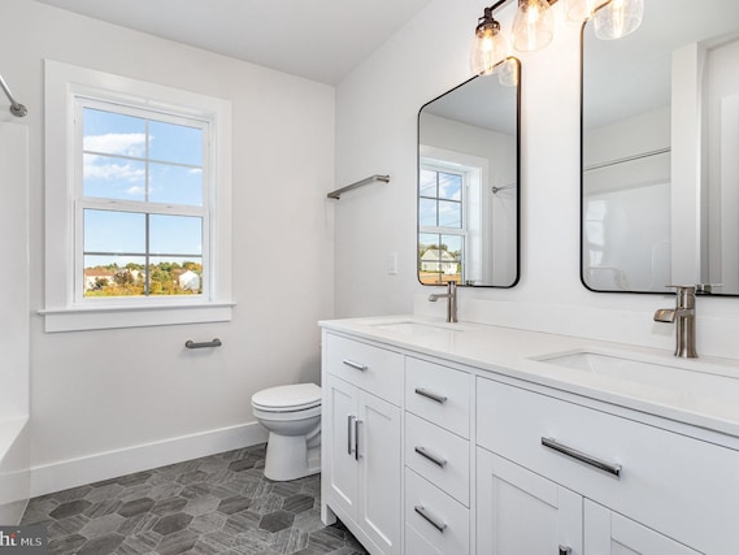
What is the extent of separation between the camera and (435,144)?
1959mm

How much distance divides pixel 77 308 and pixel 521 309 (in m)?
2.21

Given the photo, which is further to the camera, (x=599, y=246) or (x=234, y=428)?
(x=234, y=428)

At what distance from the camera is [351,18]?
2.14m

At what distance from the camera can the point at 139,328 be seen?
7.52ft

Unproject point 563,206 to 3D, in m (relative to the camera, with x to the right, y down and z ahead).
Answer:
(0.69, -0.26, 1.42)

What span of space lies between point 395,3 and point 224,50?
1.11m

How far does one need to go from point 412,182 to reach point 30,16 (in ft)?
6.85

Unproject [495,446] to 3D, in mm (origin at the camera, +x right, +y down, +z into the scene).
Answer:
(305, 409, 961)

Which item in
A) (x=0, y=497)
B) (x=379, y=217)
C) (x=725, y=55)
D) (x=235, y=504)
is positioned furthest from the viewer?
(x=379, y=217)

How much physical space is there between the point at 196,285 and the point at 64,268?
671 millimetres

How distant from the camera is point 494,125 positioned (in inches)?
65.4

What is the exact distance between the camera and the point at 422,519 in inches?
46.9

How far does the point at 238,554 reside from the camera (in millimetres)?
1567

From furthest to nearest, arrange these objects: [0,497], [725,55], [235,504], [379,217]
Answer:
[379,217] → [235,504] → [0,497] → [725,55]

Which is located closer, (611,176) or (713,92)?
(713,92)

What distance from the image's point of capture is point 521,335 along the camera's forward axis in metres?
1.40

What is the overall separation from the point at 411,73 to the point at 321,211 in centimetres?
112

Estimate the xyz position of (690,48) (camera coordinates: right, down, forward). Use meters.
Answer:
(0.88, -0.63, 1.09)

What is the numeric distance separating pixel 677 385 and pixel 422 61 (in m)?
1.82

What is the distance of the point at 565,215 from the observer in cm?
141

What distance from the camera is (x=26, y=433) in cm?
195
